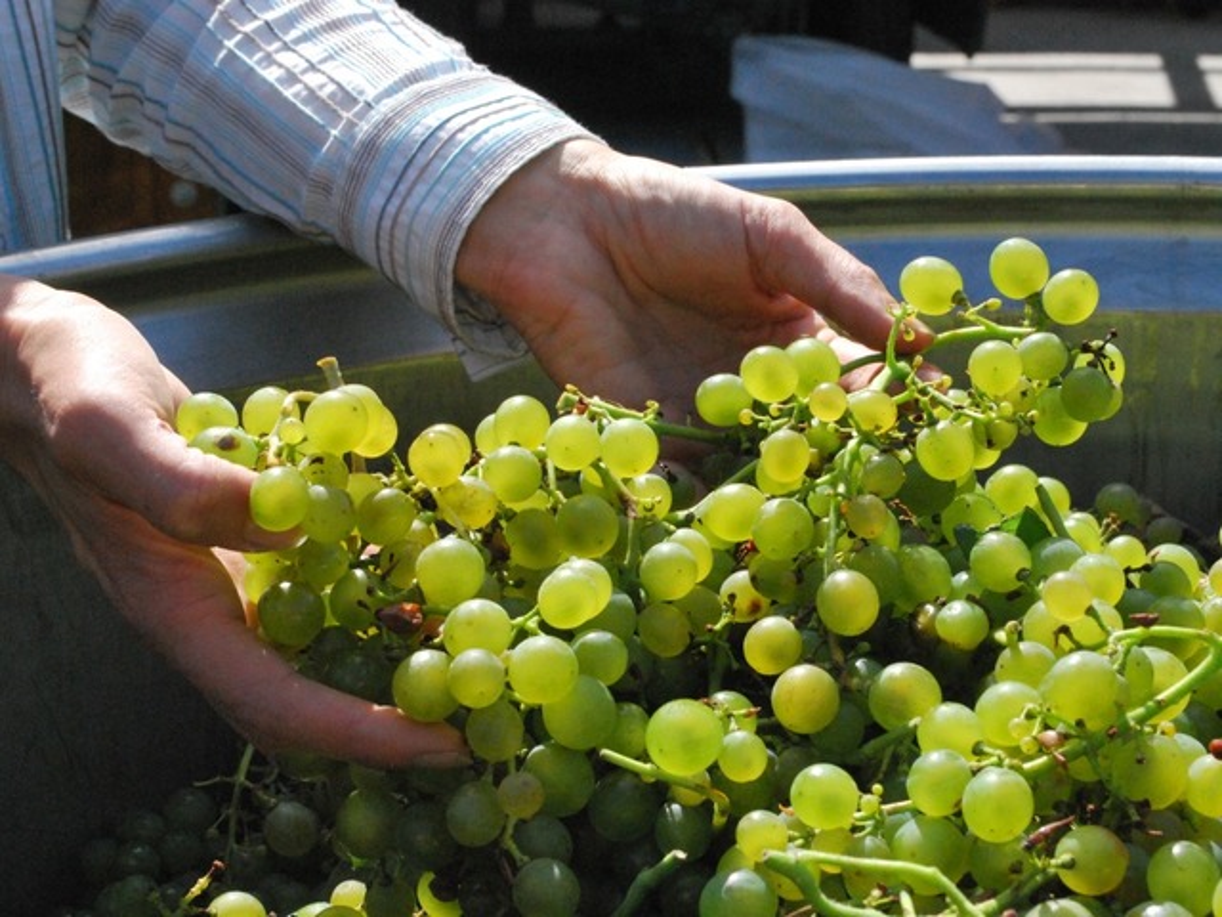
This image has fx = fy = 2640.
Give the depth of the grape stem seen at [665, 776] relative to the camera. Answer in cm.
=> about 54.6 cm
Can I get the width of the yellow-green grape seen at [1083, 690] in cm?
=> about 1.6 cm
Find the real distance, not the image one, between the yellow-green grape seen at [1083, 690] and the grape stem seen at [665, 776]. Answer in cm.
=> about 8.8 cm
